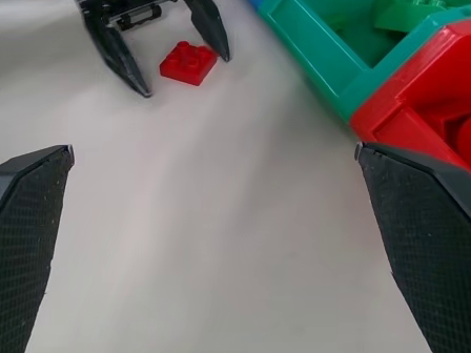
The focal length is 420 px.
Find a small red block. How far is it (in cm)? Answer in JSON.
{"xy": [187, 65], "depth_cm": 28.8}
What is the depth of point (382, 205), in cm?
9.3
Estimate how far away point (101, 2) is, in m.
0.287
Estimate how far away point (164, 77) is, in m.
0.302
